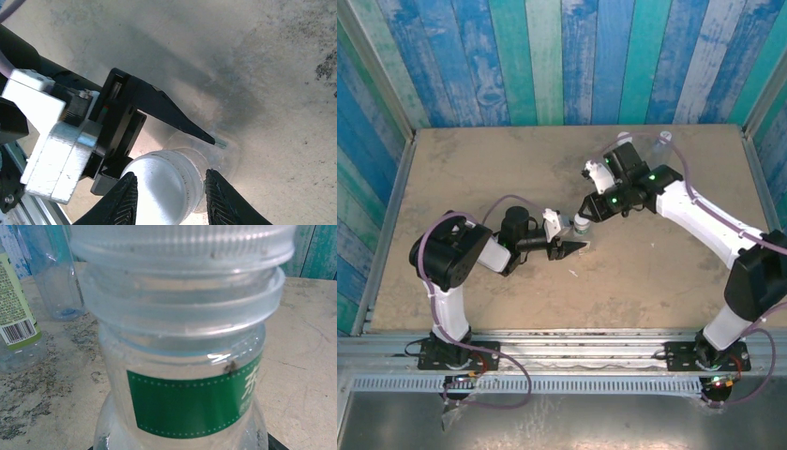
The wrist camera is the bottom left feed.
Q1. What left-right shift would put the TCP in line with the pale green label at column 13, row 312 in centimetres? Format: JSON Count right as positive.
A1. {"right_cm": -17.0}

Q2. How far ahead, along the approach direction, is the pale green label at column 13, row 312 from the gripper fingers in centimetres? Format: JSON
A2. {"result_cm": 14.8}

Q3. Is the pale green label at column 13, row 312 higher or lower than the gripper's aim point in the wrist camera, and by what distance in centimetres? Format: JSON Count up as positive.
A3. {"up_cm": 1.9}

